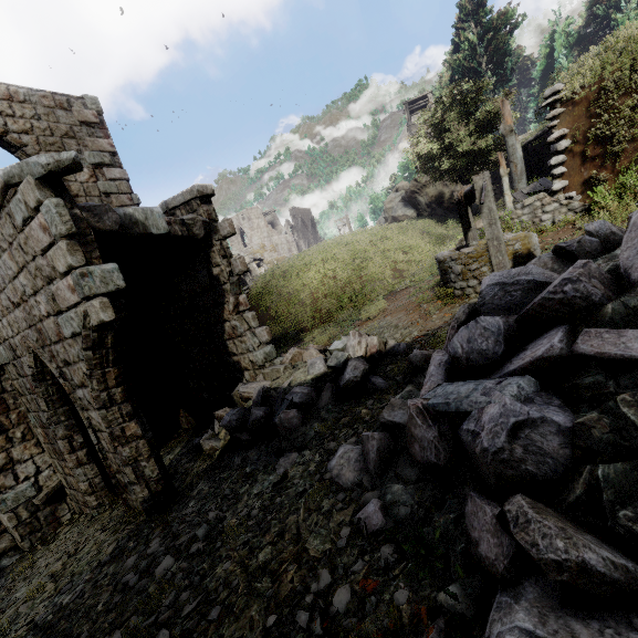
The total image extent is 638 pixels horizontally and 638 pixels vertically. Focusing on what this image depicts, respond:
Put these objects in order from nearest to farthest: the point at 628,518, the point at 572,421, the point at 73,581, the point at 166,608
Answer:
1. the point at 628,518
2. the point at 572,421
3. the point at 166,608
4. the point at 73,581

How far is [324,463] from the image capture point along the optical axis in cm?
445

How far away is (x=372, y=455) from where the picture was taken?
12.4ft

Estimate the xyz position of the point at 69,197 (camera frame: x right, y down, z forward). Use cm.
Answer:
(-338, -164, 490)

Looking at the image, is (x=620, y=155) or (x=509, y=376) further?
(x=620, y=155)

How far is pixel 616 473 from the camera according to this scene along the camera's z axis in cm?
202

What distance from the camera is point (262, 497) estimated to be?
4.51 metres

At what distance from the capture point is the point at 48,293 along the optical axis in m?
5.27

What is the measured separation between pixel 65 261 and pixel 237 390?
4160 millimetres

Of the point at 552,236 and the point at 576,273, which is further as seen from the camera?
the point at 552,236

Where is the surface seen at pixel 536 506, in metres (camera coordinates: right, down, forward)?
(1.23, 1.06, 1.95)

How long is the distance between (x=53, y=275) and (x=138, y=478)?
11.1ft

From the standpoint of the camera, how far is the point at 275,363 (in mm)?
8201

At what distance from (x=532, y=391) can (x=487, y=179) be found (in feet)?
16.6

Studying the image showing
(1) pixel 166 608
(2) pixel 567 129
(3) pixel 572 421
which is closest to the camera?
(3) pixel 572 421

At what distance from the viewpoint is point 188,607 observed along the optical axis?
3366 millimetres

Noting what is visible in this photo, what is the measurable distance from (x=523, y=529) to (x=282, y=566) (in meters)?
2.35

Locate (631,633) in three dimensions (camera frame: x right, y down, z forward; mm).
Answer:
(1319, 1323, 1428)

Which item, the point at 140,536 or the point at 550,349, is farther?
the point at 140,536

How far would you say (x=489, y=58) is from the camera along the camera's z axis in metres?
36.5

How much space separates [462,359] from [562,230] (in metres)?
6.44

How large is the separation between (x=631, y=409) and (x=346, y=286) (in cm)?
1198

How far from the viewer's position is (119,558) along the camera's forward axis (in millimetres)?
5033
